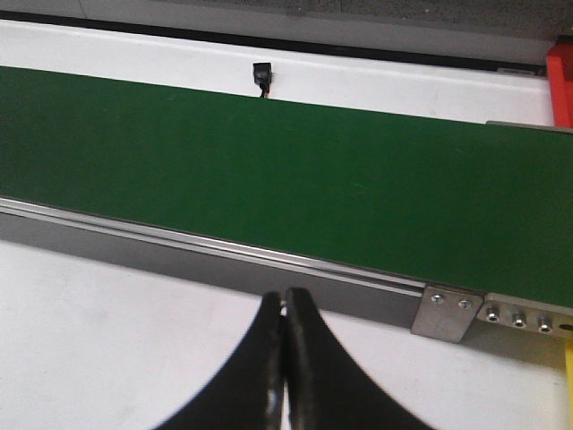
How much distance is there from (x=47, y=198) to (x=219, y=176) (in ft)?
0.423

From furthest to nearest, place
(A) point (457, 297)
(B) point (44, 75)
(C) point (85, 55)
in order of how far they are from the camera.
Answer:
(C) point (85, 55)
(B) point (44, 75)
(A) point (457, 297)

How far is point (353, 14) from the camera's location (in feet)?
1.589

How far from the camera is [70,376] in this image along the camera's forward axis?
0.320 meters

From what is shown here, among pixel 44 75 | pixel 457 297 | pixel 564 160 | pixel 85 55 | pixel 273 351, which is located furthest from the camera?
pixel 85 55

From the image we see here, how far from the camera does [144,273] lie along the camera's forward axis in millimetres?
367

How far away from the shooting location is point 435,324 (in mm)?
296

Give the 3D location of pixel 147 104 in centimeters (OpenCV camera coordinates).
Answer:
(-12.0, -8.9, 39.1)

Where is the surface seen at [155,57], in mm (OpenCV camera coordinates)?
(-162, -186, 562)

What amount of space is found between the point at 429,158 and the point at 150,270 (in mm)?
237

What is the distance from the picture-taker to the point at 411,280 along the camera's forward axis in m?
0.271

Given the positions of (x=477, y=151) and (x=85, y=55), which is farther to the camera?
(x=85, y=55)

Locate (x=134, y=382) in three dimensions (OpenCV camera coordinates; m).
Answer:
(-0.105, 0.125, 0.314)

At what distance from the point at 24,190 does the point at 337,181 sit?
0.237m

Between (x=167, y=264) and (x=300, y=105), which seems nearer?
(x=167, y=264)

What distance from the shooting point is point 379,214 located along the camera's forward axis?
0.985ft

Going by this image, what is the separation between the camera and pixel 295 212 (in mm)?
306

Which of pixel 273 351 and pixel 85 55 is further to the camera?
pixel 85 55

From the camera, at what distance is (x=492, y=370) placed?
0.299 meters

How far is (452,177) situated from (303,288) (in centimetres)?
13.2

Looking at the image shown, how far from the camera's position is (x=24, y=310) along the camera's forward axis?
1.166 ft

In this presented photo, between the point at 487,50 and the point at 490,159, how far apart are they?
8.70 inches

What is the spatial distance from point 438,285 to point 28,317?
1.014 feet
